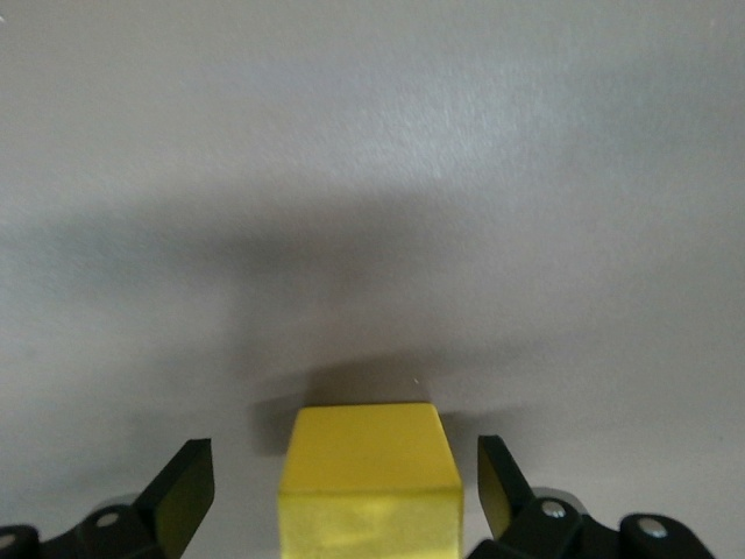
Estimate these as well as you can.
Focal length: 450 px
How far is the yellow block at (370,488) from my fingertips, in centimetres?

4.5

